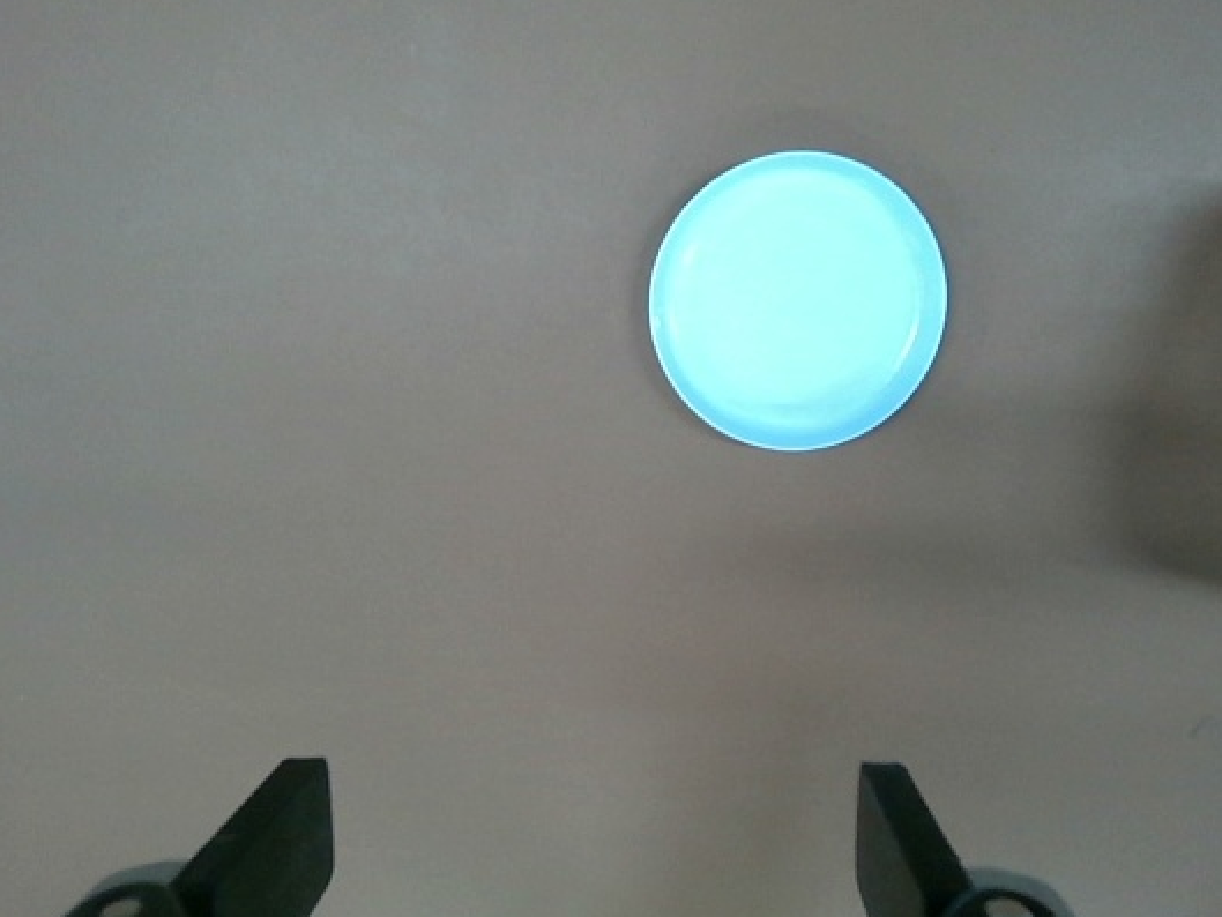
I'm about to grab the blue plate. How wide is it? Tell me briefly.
18.6 centimeters or so.
